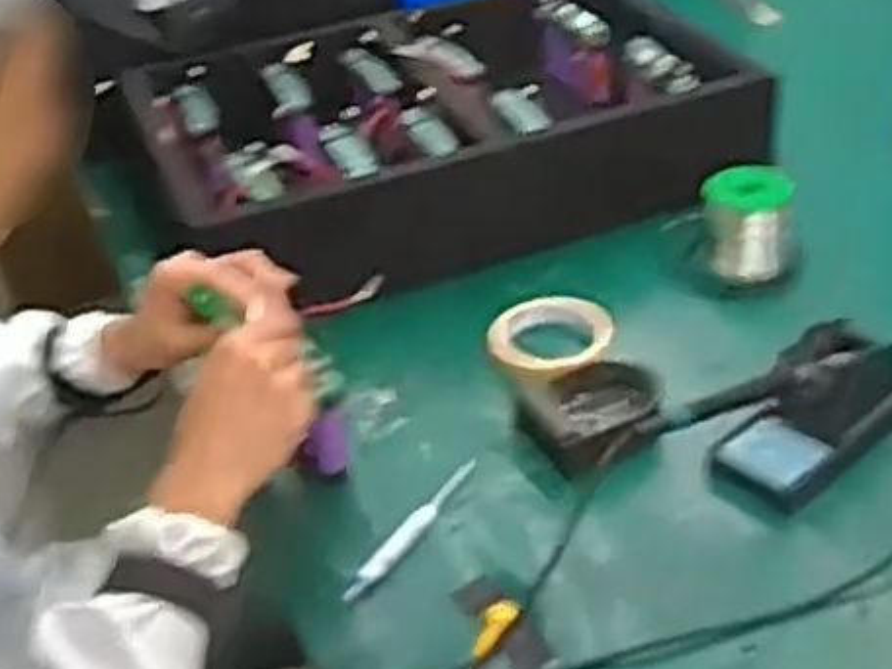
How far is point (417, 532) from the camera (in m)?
0.83
